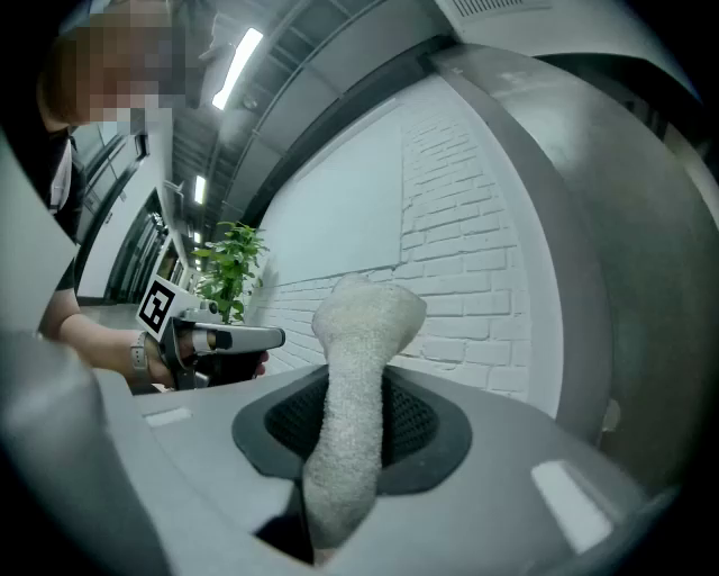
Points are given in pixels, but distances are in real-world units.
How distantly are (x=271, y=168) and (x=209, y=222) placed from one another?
2.649 metres

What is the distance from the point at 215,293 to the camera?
1058 mm

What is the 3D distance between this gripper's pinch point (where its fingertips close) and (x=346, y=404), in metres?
0.029

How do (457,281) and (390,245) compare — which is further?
(390,245)

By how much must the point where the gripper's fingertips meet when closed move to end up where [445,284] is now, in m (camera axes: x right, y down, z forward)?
(0.307, -0.050, 0.439)

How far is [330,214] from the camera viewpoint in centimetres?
112.2

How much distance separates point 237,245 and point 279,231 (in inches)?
20.17

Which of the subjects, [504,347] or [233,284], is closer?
[504,347]

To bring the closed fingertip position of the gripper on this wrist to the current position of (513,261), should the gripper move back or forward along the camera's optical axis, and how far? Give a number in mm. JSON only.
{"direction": "forward", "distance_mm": 312}

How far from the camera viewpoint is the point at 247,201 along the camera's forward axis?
285.2cm

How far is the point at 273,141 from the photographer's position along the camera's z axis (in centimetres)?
181.2

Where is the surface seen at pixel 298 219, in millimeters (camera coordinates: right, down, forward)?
(-544, -573, 1444)

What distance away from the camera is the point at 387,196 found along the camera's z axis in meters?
0.854

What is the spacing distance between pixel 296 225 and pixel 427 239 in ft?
3.925

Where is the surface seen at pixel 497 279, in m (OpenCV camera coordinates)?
(0.434, -0.011, 0.443)

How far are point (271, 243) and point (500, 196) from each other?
6.262ft

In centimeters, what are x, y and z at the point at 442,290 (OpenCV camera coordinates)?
(28.8, 2.7, 54.6)

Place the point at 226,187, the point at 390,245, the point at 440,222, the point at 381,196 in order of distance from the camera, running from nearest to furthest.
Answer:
the point at 440,222 < the point at 390,245 < the point at 381,196 < the point at 226,187

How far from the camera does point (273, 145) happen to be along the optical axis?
6.153 ft

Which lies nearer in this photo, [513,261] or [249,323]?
[513,261]

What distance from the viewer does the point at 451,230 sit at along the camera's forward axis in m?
0.590

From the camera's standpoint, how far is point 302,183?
68.70 inches

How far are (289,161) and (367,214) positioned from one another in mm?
2078

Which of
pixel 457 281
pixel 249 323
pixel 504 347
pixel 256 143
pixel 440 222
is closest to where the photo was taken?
pixel 504 347

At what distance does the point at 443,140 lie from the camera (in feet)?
2.448

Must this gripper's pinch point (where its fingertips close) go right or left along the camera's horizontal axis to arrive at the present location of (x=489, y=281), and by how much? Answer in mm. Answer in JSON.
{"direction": "right", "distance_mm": 420}

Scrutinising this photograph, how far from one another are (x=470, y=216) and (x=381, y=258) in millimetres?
402
